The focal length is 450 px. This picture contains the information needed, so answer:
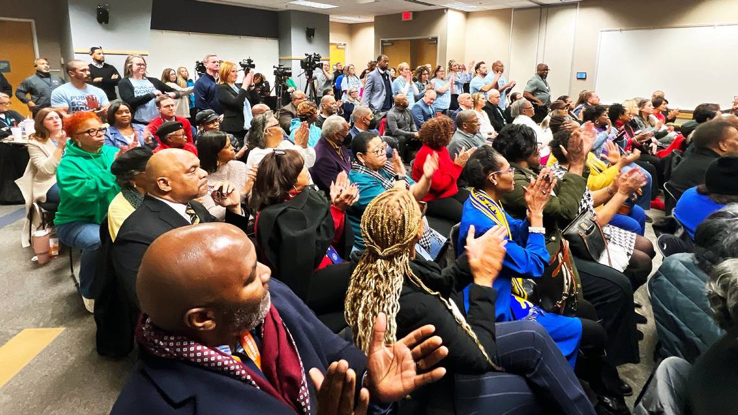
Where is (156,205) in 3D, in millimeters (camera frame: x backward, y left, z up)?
(-1921, 898, 8)

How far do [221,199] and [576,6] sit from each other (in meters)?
11.7

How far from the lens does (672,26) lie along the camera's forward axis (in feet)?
33.1

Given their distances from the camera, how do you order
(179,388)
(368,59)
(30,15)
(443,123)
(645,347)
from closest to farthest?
1. (179,388)
2. (645,347)
3. (443,123)
4. (30,15)
5. (368,59)

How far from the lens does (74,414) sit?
6.75 feet

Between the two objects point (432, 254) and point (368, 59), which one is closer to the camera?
point (432, 254)

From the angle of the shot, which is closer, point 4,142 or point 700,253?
point 700,253

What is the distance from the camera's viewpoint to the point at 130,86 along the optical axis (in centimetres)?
498

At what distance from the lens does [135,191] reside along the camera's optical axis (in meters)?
2.27

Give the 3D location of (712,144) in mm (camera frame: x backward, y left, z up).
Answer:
(-3146, -2375, 439)

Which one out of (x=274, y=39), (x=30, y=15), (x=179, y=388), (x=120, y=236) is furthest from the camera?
(x=274, y=39)

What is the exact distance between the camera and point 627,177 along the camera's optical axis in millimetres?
2494

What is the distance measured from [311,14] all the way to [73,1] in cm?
649

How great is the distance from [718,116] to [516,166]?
2.36 m

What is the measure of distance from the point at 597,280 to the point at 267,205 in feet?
5.69

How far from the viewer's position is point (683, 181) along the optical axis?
337 cm

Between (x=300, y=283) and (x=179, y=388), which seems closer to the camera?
(x=179, y=388)

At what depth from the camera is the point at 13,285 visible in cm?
324

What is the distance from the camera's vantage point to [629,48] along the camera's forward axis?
10.8m

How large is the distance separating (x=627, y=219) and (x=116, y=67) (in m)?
8.89

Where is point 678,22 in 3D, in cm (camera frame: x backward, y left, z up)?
(-1003, -682, 407)

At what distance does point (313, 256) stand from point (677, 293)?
1615 millimetres

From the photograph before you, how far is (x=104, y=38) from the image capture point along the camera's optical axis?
8.34 meters
